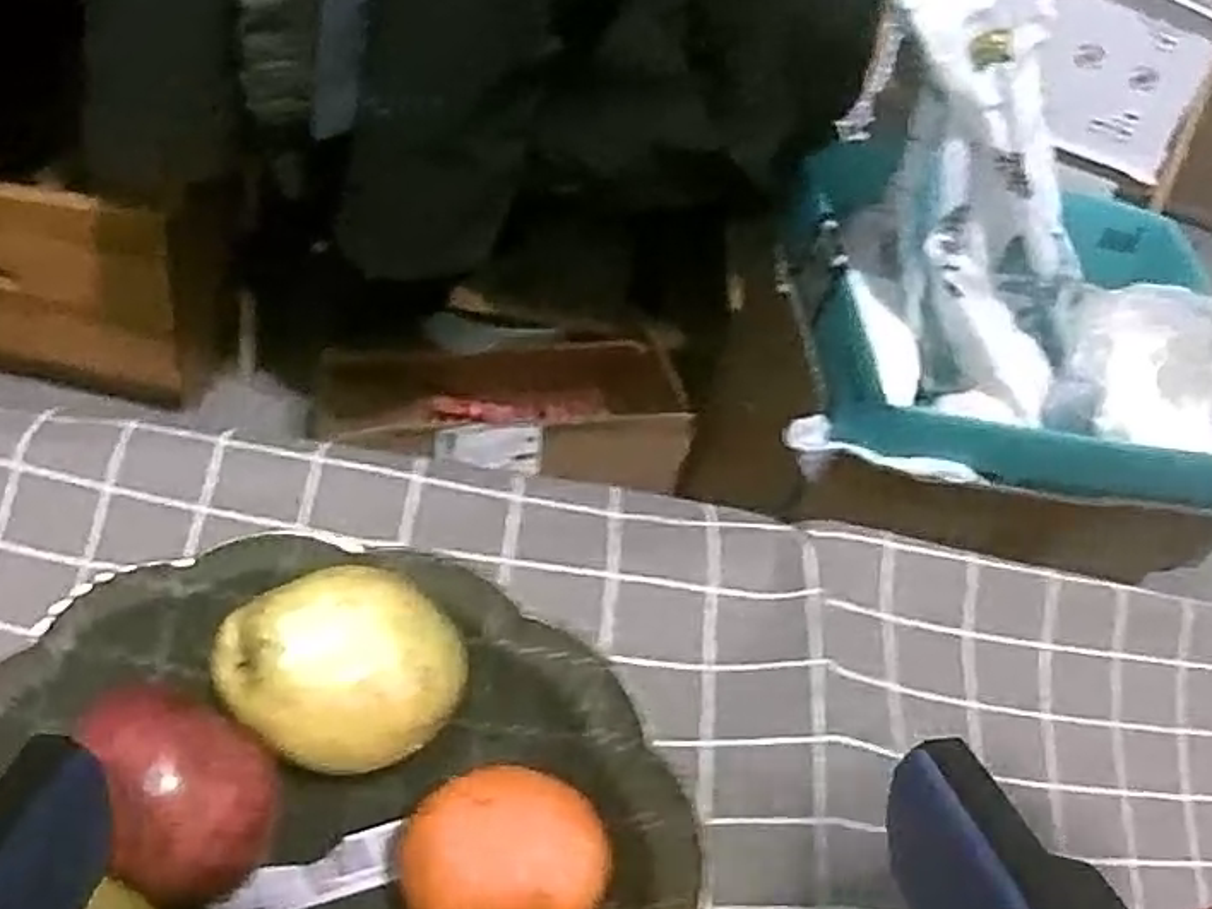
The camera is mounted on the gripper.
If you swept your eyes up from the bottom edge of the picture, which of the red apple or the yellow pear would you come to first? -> The red apple.
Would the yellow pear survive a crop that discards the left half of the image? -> No.
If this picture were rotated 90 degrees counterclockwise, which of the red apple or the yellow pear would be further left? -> The yellow pear.
